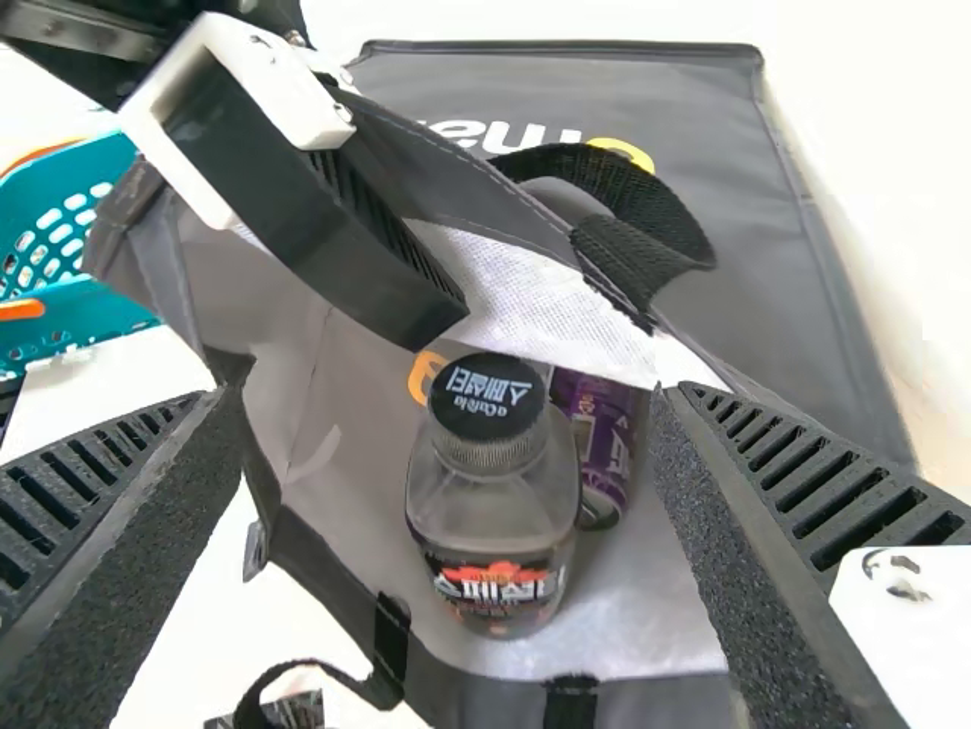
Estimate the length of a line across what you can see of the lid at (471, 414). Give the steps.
Real size: about 3.7 cm
Endpoints: (431, 419), (544, 407)
Size in pixels = sqrt((544 - 431)^2 + (419 - 407)^2) = 114 px
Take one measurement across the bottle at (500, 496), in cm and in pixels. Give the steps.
Real size: about 6.3 cm
Endpoints: (408, 480), (578, 510)
Size in pixels = sqrt((578 - 408)^2 + (510 - 480)^2) = 173 px
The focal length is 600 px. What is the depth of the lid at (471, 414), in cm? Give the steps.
Depth = focal length * real size / size in pixels = 600 * 3.7 / 114 = 19.5 cm
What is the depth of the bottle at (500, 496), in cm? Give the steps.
Depth = focal length * real size / size in pixels = 600 * 6.3 / 173 = 21.8 cm
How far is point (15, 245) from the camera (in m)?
0.59
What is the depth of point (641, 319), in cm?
17.3
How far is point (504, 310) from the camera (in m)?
0.19
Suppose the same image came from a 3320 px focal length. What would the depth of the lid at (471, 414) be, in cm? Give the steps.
Depth = focal length * real size / size in pixels = 3320 * 3.7 / 114 = 107.8 cm
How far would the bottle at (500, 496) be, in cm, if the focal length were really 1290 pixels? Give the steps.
Depth = focal length * real size / size in pixels = 1290 * 6.3 / 173 = 47.0 cm
